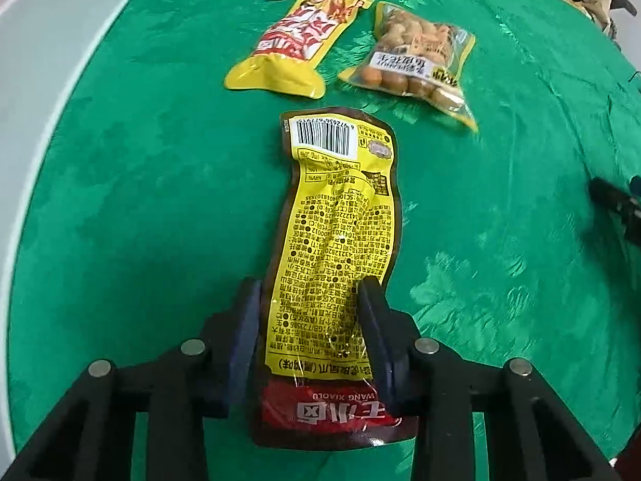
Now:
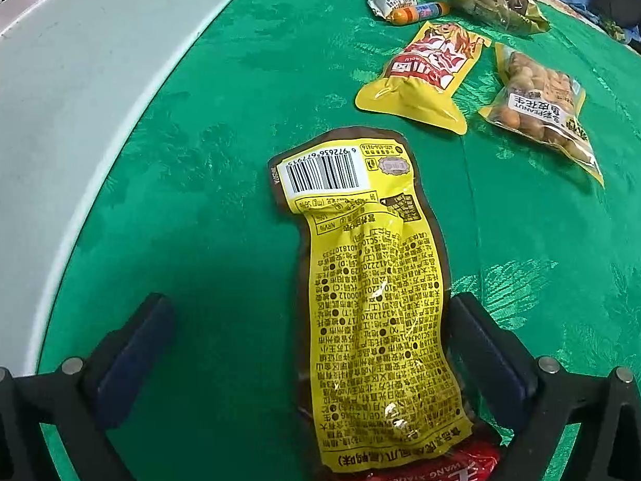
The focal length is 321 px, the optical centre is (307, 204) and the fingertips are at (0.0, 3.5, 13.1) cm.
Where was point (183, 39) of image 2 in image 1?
[86, 48]
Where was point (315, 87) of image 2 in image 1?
[194, 75]
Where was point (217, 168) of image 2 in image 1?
[118, 161]
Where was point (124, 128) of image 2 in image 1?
[43, 139]
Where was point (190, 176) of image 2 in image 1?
[97, 171]
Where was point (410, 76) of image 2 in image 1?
[270, 53]
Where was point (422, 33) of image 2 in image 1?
[297, 6]
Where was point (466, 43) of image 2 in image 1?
[340, 9]
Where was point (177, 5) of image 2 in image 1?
[76, 19]
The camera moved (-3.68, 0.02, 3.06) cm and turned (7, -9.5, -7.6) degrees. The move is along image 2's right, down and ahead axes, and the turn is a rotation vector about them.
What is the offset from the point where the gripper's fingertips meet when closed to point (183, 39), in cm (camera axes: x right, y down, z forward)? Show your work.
Same point in image 1: (86, 48)
Lens distortion: too large to triangulate
Estimated depth ≈ 21.0 cm
Right of the camera ≈ -9.6 cm
Down from the camera ≈ -12.7 cm
Offset = (right, down, depth) - fingertips = (-9.6, -12.7, 21.0) - (0.0, 3.5, 13.1) = (-9.6, -16.2, 7.9) cm
Would the fingertips close on that exact spot? no
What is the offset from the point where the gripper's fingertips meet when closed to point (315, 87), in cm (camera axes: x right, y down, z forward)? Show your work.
Same point in image 1: (194, 75)
Lens distortion: too large to triangulate
Estimated depth ≈ 18.4 cm
Right of the camera ≈ 0.4 cm
Down from the camera ≈ -7.0 cm
Offset = (right, down, depth) - fingertips = (0.4, -7.0, 18.4) - (0.0, 3.5, 13.1) = (0.4, -10.5, 5.3) cm
Would the fingertips close on that exact spot? no
